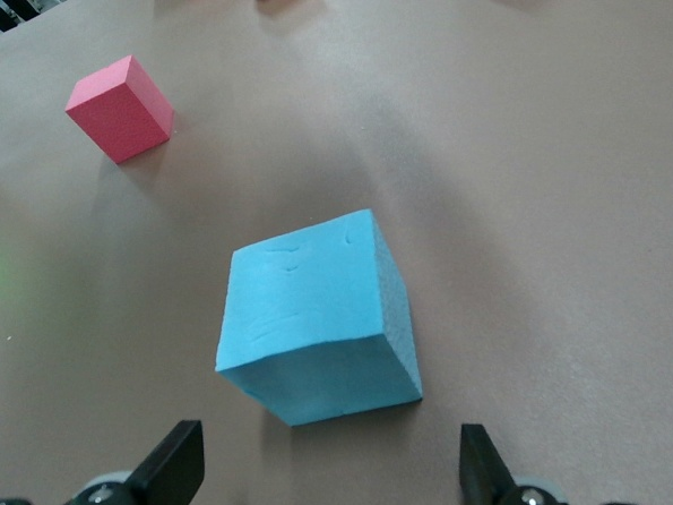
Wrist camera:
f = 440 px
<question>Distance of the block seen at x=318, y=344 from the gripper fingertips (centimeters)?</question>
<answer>3.8 centimeters</answer>
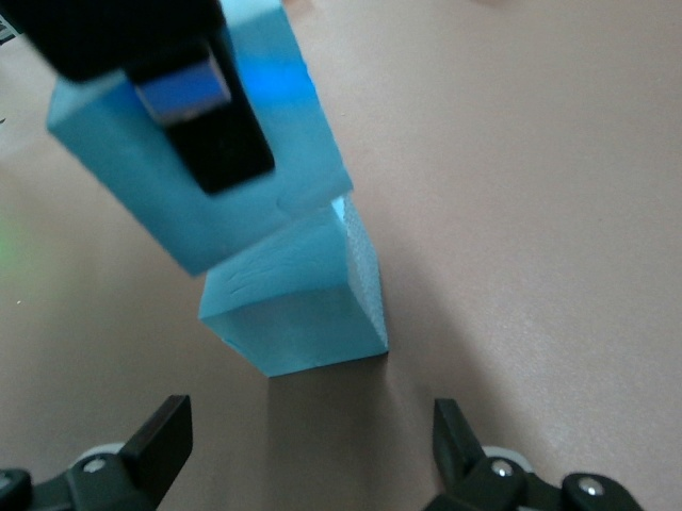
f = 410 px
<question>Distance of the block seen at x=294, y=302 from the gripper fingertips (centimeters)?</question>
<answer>4.3 centimeters</answer>
